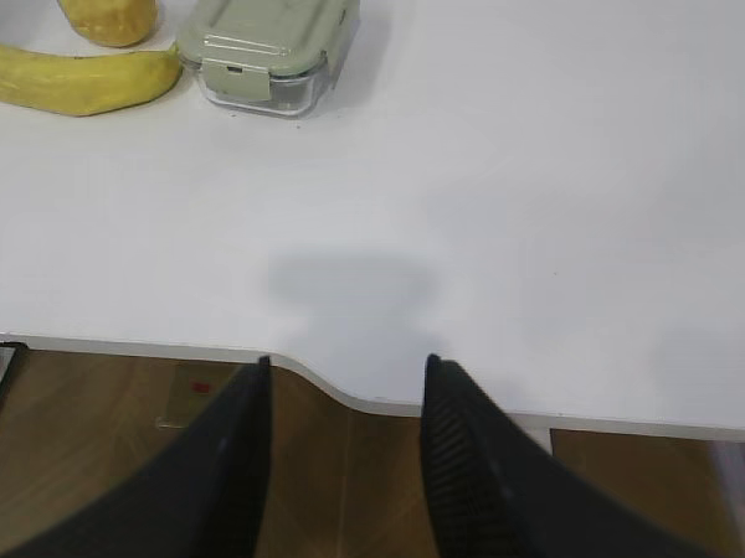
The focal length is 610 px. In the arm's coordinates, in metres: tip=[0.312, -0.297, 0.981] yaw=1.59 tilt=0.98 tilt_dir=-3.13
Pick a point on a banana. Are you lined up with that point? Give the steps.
Banana: pixel (67, 81)
Spot straight below the gripper: (339, 550)
Error right in the picture ≈ -0.182 m
Error up in the picture ≈ 0.297 m
Picture right, in the arm's axes = (cos(yaw), sin(yaw)) = (cos(1.59), sin(1.59)) = (-0.019, 1.000)
Picture up, in the arm's axes = (-sin(yaw), cos(yaw)) = (-1.000, -0.019)
Move = error right × picture right + error up × picture up = -0.182 × (-0.019, 1.000) + 0.297 × (-1.000, -0.019) = (-0.294, -0.188) m
Goal = tip + move = (0.312, -0.297) + (-0.294, -0.188) = (0.018, -0.485) m
Length of the move = √((-0.294)² + (-0.188)²) = 0.349 m
Lined up (within 0.02 m)? 0.349 ≥ 0.02, so no
